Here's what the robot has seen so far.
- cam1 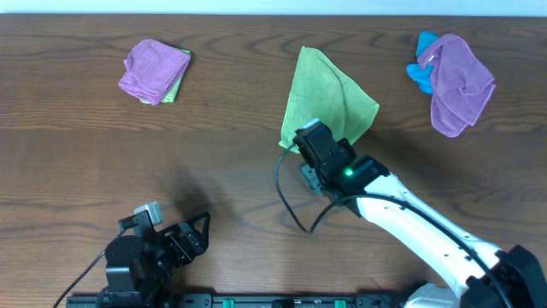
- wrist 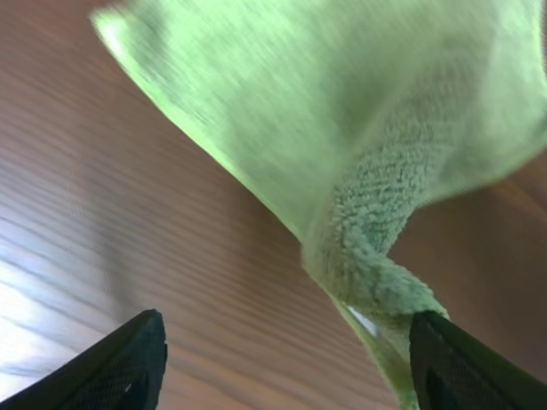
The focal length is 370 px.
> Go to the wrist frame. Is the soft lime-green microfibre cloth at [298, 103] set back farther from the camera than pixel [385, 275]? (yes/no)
yes
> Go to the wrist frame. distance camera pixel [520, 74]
230mm
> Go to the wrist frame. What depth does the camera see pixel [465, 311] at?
228mm
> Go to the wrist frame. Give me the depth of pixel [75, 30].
174mm
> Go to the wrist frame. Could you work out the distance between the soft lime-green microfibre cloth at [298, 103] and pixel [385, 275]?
122mm
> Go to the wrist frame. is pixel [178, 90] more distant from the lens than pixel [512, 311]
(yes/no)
no
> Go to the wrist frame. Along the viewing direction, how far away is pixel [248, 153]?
193mm
